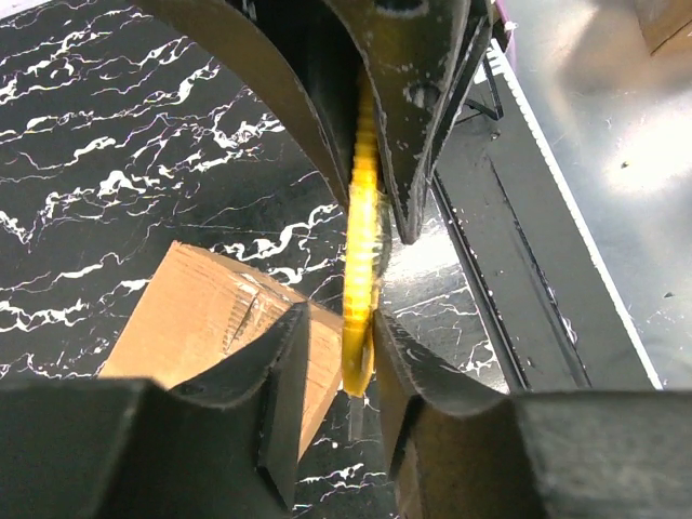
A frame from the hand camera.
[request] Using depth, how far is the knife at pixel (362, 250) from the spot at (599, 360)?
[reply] 42.1 centimeters.
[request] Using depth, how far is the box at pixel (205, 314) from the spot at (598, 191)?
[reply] 43.4 centimeters.
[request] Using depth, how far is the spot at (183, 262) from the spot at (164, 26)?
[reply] 38.5 centimeters.
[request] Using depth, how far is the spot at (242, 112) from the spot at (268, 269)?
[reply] 19.2 centimeters.
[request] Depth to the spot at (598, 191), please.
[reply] 46.9 centimeters.
